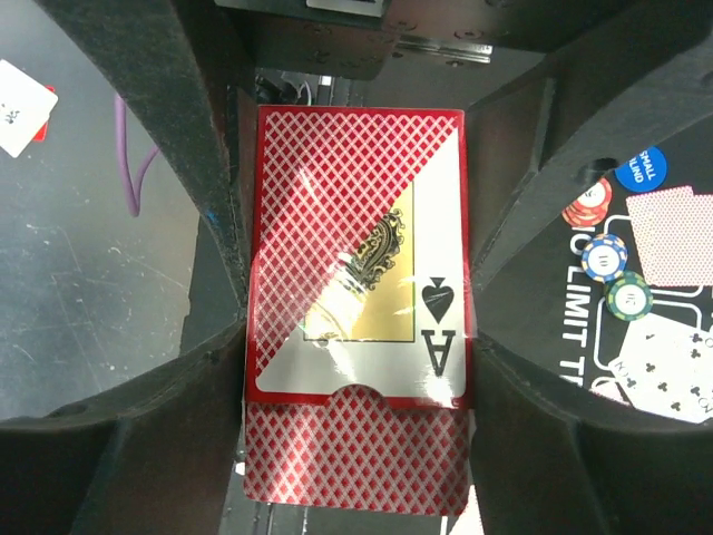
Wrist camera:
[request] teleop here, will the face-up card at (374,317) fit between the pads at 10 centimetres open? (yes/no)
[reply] yes
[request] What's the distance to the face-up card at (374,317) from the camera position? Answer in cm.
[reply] 12 centimetres
